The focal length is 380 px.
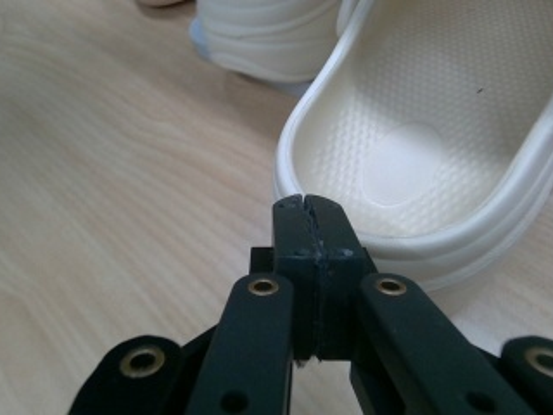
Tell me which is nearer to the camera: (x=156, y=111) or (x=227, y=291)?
(x=227, y=291)

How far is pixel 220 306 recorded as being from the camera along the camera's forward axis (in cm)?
16.4

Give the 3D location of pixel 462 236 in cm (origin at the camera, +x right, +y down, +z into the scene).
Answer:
(4.7, 0.7, 9.6)

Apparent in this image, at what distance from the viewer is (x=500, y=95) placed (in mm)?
151

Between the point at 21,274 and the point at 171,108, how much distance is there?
0.125 m

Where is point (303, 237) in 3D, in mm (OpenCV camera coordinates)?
(6, 7, 86)

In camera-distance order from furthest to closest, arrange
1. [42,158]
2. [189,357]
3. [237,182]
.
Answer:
[42,158], [237,182], [189,357]

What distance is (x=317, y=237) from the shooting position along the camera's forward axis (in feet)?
0.283

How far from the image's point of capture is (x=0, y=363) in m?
0.168

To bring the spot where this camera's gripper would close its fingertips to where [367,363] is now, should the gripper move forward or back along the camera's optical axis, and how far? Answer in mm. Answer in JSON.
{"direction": "back", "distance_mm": 40}

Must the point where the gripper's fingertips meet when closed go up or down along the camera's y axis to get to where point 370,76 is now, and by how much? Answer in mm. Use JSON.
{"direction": "up", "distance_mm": 65}

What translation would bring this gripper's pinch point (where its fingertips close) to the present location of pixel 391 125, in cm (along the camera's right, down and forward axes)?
(4.2, -4.3, 5.3)

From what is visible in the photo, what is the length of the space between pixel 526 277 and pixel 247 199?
124mm

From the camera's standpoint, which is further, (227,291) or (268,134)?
(268,134)

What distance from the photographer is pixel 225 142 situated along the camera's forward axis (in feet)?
0.697

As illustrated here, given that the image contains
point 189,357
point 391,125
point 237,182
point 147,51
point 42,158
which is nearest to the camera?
point 189,357

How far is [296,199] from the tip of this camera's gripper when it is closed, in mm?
9

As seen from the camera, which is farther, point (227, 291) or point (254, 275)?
point (227, 291)

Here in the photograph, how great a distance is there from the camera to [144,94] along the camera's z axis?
0.248m

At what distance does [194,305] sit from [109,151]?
4.61 inches

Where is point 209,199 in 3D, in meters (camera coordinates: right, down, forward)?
(-0.034, -0.004, 0.194)

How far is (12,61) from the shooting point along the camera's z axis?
29.9 cm

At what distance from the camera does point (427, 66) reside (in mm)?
166

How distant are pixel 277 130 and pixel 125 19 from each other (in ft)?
0.616

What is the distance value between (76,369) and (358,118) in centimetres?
16.4

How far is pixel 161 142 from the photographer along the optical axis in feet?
0.727

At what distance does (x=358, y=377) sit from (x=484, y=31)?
0.158 m
